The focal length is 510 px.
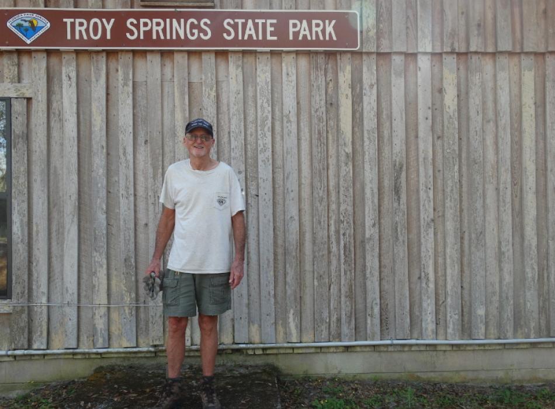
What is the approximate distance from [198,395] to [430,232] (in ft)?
8.34

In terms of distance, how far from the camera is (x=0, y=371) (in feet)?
15.1

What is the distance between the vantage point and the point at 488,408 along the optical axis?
4.32m

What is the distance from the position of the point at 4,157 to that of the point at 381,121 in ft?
11.5

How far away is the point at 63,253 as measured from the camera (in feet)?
15.1

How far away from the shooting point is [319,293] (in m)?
4.75

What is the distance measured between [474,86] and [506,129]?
0.51 m

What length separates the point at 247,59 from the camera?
185 inches

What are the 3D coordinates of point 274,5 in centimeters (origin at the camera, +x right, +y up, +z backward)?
(-3, 184, -468)

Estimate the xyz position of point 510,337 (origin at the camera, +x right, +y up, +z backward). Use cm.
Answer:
(222, -126, -482)

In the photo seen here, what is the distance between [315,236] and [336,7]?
2148mm

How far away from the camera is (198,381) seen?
4320mm

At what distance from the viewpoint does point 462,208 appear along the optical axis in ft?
15.8

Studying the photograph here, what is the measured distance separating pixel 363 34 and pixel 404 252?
208 centimetres

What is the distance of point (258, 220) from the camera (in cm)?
470

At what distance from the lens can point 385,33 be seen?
4770mm

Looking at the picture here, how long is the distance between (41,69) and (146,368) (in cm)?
287

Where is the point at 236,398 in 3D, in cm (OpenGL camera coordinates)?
(-32, -152, -398)
